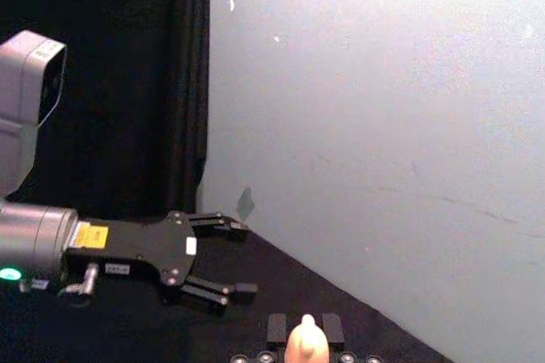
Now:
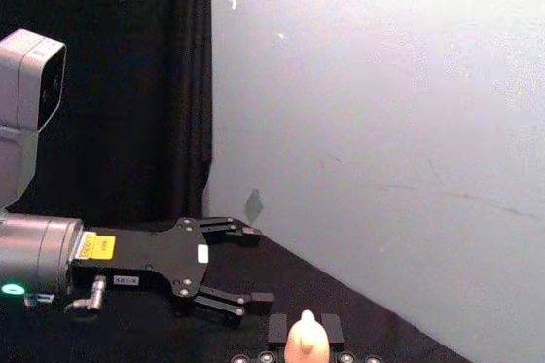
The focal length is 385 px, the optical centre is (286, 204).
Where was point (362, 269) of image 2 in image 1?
[348, 267]
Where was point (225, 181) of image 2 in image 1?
[219, 178]
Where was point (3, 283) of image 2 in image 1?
[1, 268]
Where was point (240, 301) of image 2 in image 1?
[225, 291]
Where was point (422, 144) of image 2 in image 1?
[407, 148]
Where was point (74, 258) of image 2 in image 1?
[68, 246]
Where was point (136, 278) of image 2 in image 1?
[127, 267]
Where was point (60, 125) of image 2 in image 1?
[58, 118]
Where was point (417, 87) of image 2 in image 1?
[404, 93]
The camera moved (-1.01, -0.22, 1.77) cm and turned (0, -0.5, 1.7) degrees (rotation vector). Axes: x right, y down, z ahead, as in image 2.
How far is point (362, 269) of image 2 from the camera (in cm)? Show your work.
In image 1: (348, 267)
Lens distortion: small
Without the rotation = (348, 267) rotated by (0, 0.5, -1.7) degrees = (353, 265)
Shift in x = 353 − 362 = -9 px, too small to triangulate
Estimated depth ≈ 56.0 cm
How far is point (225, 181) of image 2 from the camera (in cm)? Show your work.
In image 1: (219, 178)
Lens distortion: small
Without the rotation = (219, 178) rotated by (0, 0.5, -1.7) degrees = (222, 180)
Shift in x = 222 − 225 = -3 px, too small to triangulate
Estimated depth ≈ 88.1 cm
